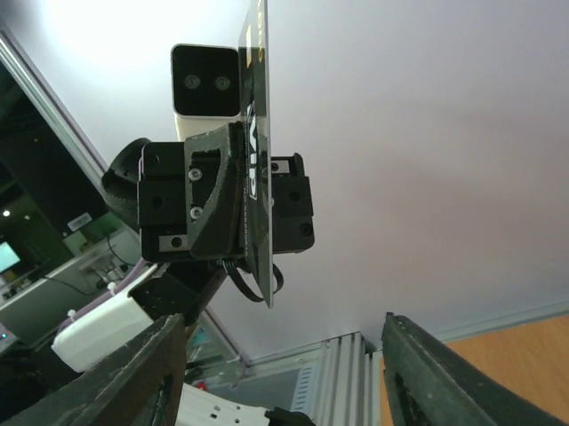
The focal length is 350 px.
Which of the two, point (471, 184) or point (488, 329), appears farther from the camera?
point (488, 329)

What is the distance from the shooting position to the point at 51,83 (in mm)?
641

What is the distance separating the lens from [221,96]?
21.7cm

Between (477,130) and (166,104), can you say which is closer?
(477,130)

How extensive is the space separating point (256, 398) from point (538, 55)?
0.750 meters

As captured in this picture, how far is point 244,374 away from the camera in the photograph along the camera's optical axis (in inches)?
31.25

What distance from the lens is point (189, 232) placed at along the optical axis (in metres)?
0.183

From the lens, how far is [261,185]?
10.4 centimetres

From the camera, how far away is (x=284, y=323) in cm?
75.4

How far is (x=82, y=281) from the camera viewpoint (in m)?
0.805

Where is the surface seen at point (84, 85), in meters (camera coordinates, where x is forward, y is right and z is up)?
(0.628, -0.359, 0.227)

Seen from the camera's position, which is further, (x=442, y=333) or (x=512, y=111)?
(x=442, y=333)

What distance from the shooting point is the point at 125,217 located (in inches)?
11.71

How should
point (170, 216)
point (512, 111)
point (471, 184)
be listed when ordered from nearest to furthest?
point (170, 216)
point (512, 111)
point (471, 184)

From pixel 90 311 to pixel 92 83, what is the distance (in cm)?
43.6

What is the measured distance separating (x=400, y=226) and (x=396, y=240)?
0.027 metres

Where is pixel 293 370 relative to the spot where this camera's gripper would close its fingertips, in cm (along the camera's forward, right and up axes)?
(62.9, 2.4, -30.0)

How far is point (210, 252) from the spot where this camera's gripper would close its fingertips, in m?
0.095

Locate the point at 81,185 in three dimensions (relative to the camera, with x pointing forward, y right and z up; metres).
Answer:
(0.760, -0.439, 0.054)

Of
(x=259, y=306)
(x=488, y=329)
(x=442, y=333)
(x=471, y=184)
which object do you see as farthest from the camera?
(x=259, y=306)

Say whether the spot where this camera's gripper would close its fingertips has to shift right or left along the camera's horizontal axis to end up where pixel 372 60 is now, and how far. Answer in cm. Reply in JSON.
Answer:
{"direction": "right", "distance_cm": 12.9}

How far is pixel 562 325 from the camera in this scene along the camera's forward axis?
50.8cm

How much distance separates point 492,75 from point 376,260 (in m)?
0.341

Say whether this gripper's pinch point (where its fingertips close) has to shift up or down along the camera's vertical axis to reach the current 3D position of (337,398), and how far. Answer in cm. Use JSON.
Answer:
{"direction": "down", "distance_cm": 29.5}

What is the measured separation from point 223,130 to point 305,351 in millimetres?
706

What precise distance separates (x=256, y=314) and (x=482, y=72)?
604mm

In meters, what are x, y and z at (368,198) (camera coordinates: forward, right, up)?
(0.591, 0.146, 0.021)
